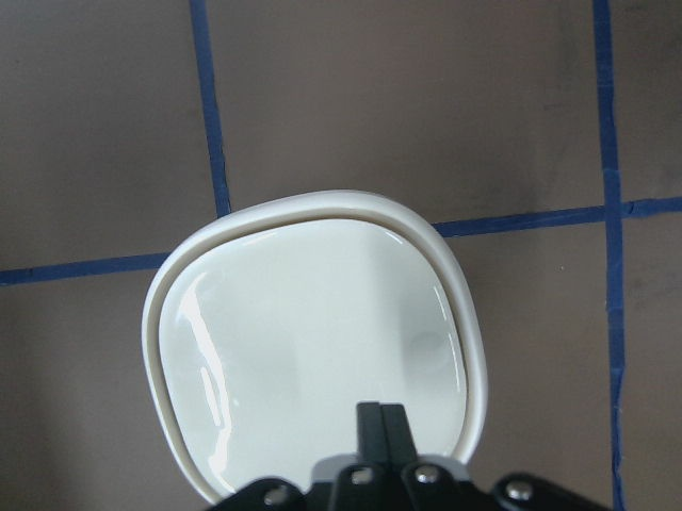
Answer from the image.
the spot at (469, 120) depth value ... 29.8cm
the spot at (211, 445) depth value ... 19.0cm
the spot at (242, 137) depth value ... 30.7cm
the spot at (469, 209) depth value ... 30.5cm
